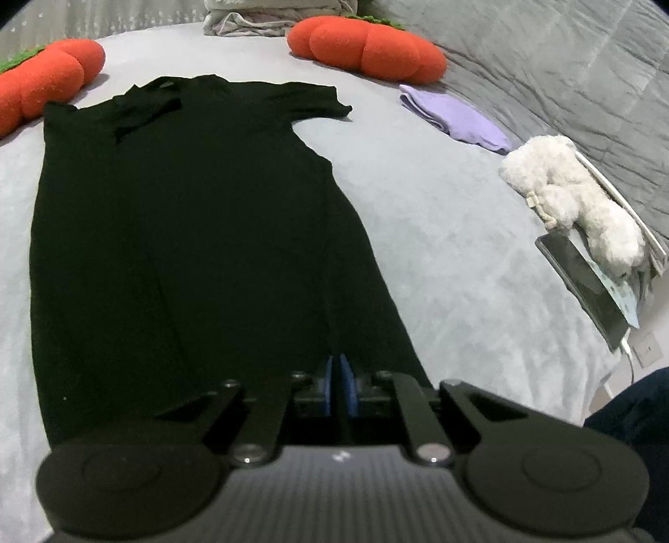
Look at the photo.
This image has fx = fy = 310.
**Question:** From the spot at (115, 374), how far is the spot at (480, 181)? [m] A rough figure will do.
**Answer:** 0.44 metres

**Question:** From the spot at (421, 95), how far is the spot at (425, 79)? [m] A rough figure will do.
**Answer:** 0.16 metres

**Question:** From the spot at (478, 332), how far is the spot at (586, 191)? [m] A rough figure will do.
**Answer:** 0.39 metres

**Question:** Give me the depth of the spot at (478, 332). [m] A rough figure will do.
**Answer:** 0.21 metres

**Question:** What distance separates the spot at (586, 191) from the camera? [m] A rough figure will do.
**Answer:** 0.37 metres

